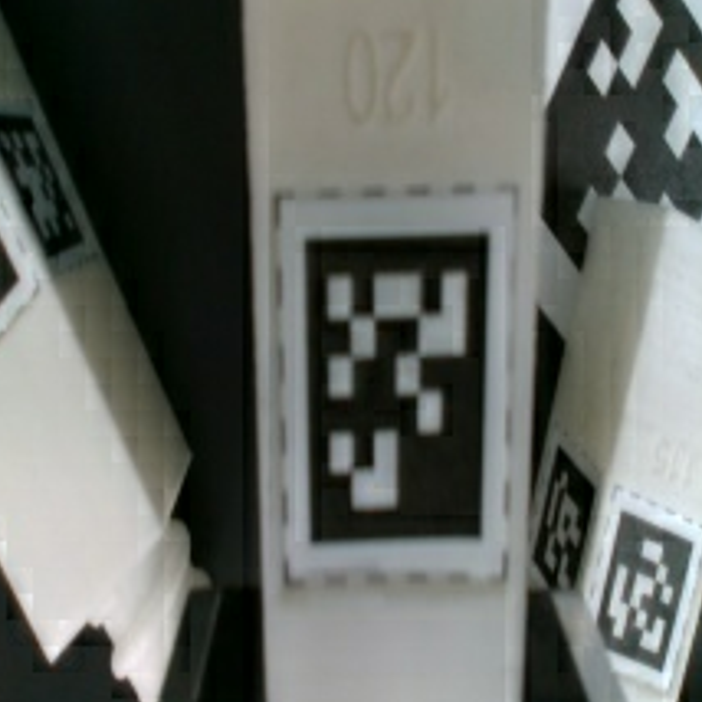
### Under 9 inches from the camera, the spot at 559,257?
yes

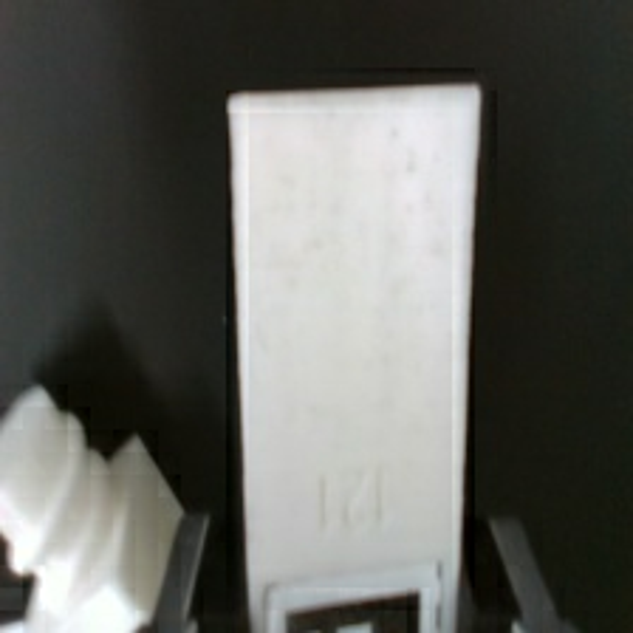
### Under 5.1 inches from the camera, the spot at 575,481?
no

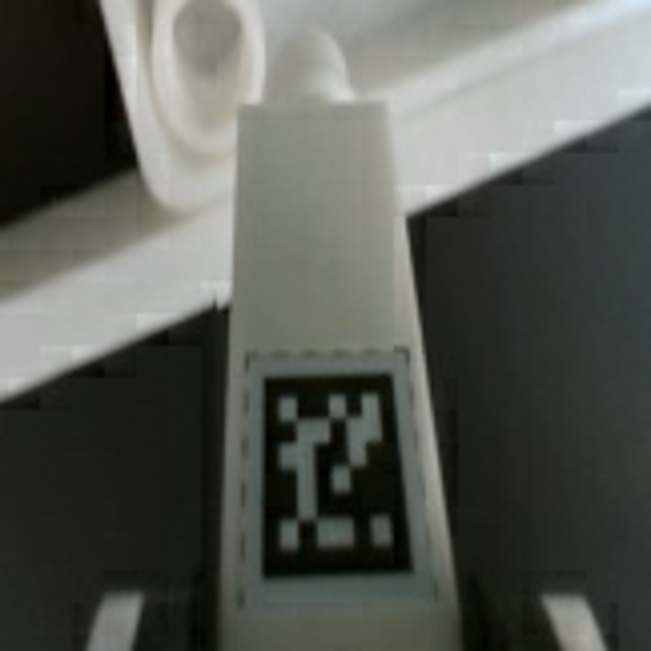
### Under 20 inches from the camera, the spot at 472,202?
yes

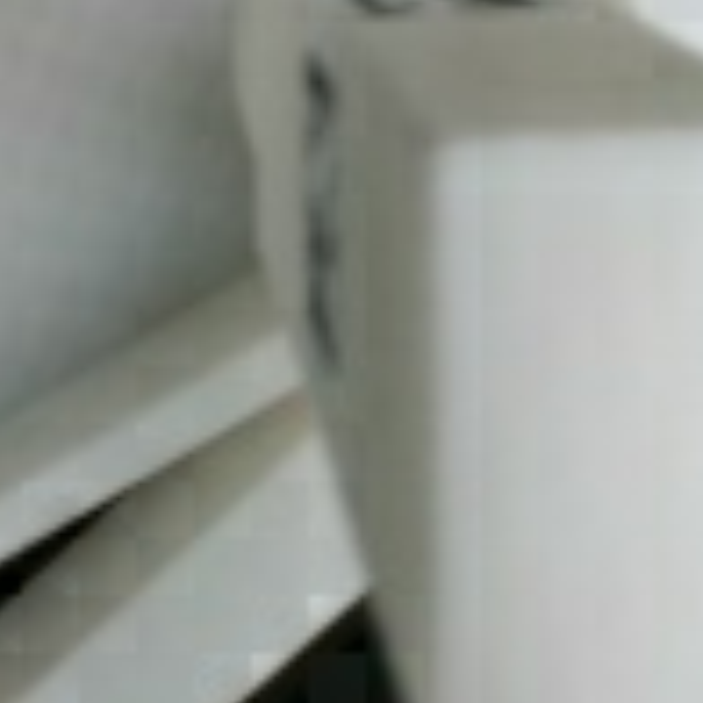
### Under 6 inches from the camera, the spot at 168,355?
no

